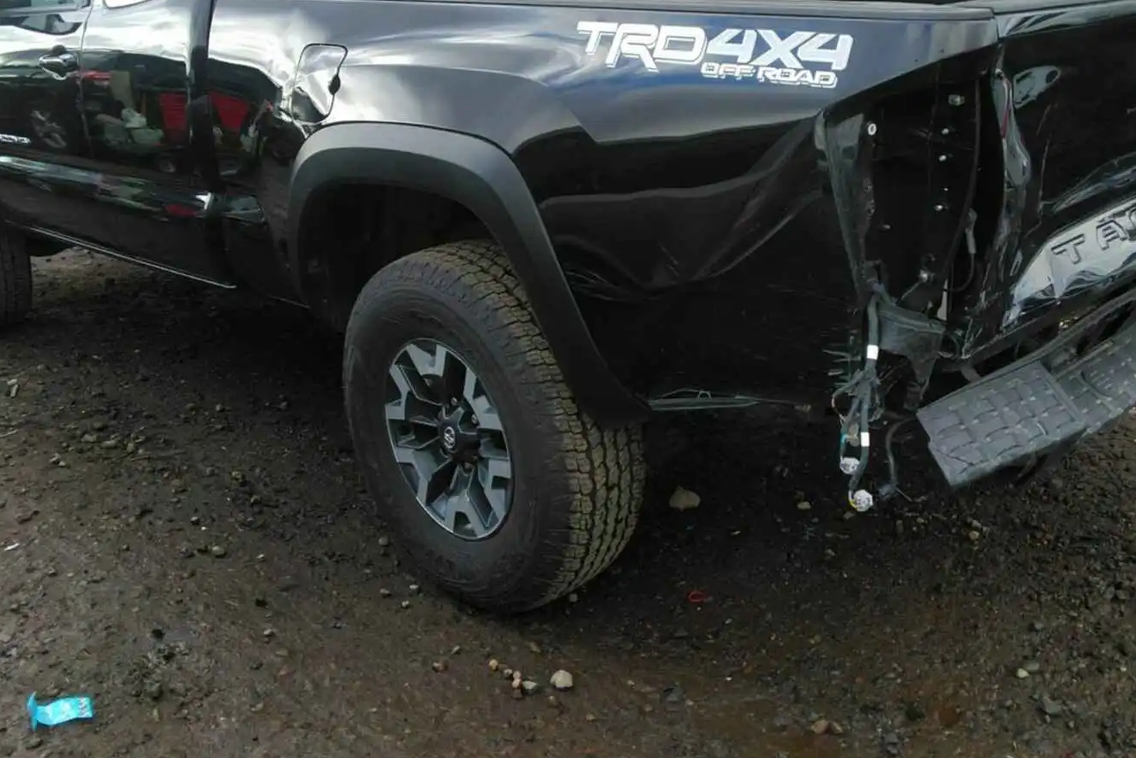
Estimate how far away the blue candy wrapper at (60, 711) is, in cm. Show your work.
Edge pixels: (27, 711), (94, 712)
Real size: about 14.8 cm
Apparent size = sqrt((94 - 27)^2 + (712 - 711)^2) = 67 px
Focal length: about 1190 px
Distance = focal length * real size / apparent size = 1190 * 14.8 / 67 = 262.9 cm
